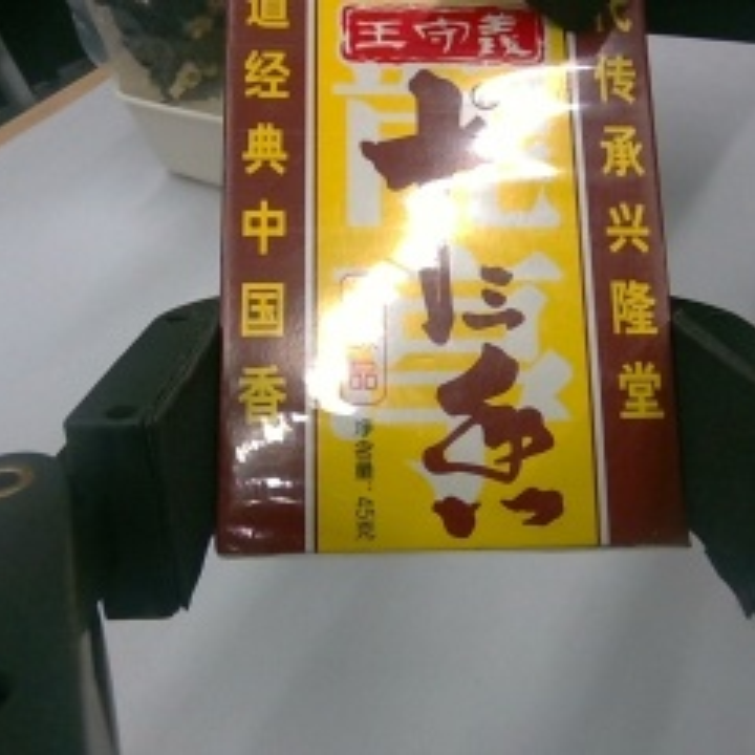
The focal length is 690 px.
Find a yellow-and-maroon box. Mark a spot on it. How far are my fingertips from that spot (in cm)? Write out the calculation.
Where the fingertips would meet: at (426, 348), depth: about 10.8 cm
Yellow-and-maroon box: at (448, 388), depth: about 7.8 cm
Forward = object depth - fingertip depth = 7.8 - 10.8 = -3.0 cm
Right of the fingertips: about 0.1 cm
Down from the fingertips: about 0.6 cm
Total distance = sqrt(forward^2 + right^2 + down^2) = sqrt((-3.0)^2 + 0.1^2 + 0.6^2) = 3.1 cm
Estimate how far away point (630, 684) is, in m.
0.172
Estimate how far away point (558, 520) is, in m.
0.077
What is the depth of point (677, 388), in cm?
8.0
